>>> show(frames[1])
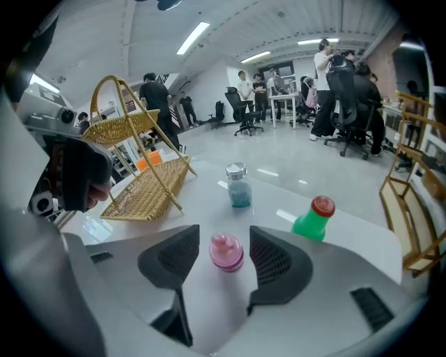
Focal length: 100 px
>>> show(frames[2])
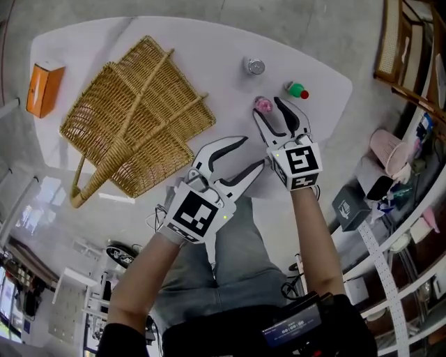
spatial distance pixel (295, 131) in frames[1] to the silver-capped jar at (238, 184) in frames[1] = 2481 mm
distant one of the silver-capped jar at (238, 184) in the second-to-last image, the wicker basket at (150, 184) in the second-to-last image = the wicker basket
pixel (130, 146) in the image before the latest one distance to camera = 2368 mm
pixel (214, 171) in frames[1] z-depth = 340 mm
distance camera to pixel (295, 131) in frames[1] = 1879 mm
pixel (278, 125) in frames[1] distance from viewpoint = 2493 mm
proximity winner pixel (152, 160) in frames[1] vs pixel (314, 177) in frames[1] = pixel (152, 160) in frames[1]
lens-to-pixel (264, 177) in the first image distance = 949 mm
